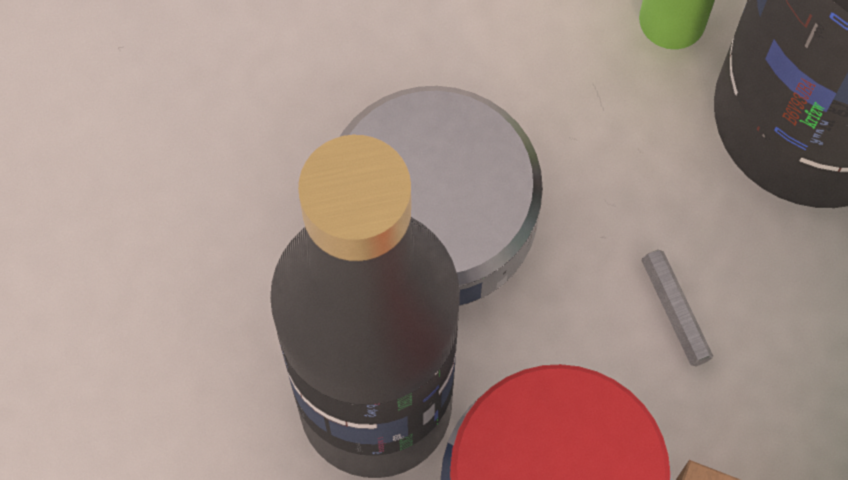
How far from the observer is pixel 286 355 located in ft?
1.825

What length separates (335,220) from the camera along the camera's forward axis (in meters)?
0.455

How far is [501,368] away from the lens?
68.1 centimetres

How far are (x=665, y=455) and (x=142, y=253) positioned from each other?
248mm

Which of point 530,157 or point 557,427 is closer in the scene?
point 557,427

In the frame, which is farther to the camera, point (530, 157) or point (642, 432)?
point (530, 157)

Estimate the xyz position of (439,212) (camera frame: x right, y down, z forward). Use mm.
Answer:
(6, -11, 666)

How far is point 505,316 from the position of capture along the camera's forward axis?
688 millimetres

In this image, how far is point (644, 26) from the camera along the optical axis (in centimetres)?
72.6

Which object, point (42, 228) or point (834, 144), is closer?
point (834, 144)

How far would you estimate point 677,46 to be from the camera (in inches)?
28.56

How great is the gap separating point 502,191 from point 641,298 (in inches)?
2.92

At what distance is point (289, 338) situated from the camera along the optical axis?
0.536 meters

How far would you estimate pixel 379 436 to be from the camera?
601 mm

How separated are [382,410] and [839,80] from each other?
0.644 ft

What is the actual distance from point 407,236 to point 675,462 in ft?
0.755

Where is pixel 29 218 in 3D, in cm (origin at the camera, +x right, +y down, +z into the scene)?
(-16.0, -0.9, 70.2)

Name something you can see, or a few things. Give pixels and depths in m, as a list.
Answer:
- bottle (366, 313): 0.507 m
